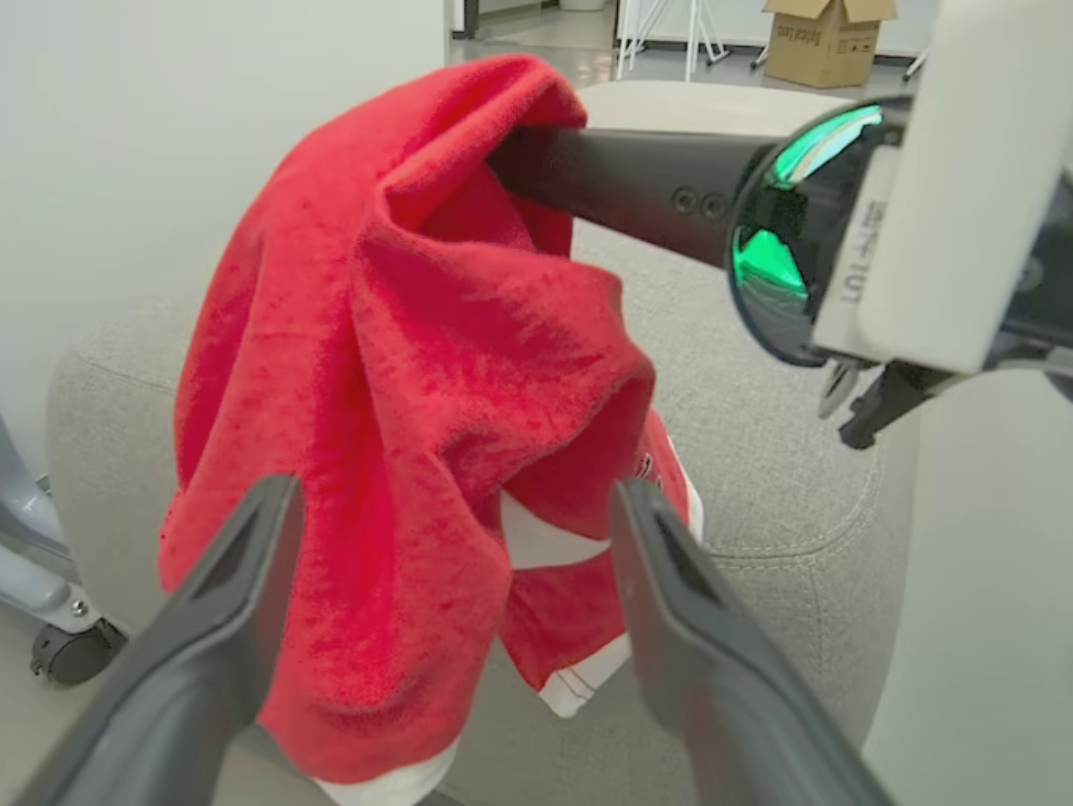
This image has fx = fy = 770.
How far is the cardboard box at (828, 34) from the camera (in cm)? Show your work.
Actual size ~ 39.9 cm
Edge pixels: (771, 33), (879, 36)
Size in pixels = sqrt((879 - 771)**2 + (36 - 33)**2) = 108 px
Distance = focal length * actual size / size in pixels = 770 * 39.9 / 108 = 284.5 cm
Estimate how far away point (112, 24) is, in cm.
75.7
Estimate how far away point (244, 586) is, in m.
0.081
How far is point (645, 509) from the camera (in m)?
0.100
